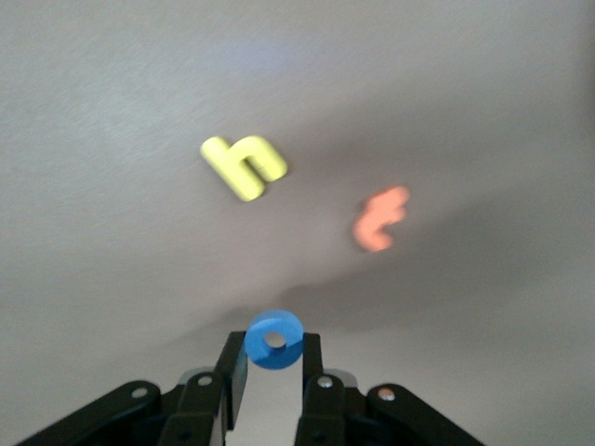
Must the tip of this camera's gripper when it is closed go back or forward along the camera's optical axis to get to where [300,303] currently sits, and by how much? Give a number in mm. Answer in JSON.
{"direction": "forward", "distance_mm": 24}

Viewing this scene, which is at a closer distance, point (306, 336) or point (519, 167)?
point (306, 336)

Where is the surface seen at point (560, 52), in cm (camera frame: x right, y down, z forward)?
(11.6, -7.6, 15.8)

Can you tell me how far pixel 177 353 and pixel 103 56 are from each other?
0.495ft

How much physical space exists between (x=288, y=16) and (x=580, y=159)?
0.152 m

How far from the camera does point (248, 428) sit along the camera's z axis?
0.208 metres

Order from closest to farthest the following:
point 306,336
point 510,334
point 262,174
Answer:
point 306,336 < point 262,174 < point 510,334

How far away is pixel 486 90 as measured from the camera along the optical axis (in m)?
0.162

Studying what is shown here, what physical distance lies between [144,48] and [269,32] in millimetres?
55

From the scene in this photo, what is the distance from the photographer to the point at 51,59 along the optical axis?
0.515 feet

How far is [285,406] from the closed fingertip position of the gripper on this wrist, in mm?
60

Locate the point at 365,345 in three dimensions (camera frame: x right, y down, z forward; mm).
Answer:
(36, 66, 195)

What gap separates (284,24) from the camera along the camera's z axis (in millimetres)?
155

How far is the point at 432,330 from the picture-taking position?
19.3 cm

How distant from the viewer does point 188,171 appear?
6.70 inches

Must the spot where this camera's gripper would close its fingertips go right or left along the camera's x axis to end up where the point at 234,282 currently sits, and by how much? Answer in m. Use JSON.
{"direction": "left", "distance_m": 0.023}

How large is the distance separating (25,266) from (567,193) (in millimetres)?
274

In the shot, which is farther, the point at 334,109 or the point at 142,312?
the point at 142,312

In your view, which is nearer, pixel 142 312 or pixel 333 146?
pixel 333 146

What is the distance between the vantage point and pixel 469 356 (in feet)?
0.648

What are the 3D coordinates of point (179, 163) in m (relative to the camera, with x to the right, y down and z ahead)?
(-0.057, -0.029, 0.169)

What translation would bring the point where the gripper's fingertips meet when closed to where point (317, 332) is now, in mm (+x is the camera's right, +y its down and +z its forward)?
(20, -2, 29)

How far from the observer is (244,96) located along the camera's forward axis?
0.162 metres

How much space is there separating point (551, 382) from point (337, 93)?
0.654 ft

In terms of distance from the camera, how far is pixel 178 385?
124 mm

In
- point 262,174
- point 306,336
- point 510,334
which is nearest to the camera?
point 306,336

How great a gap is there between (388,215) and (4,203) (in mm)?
185
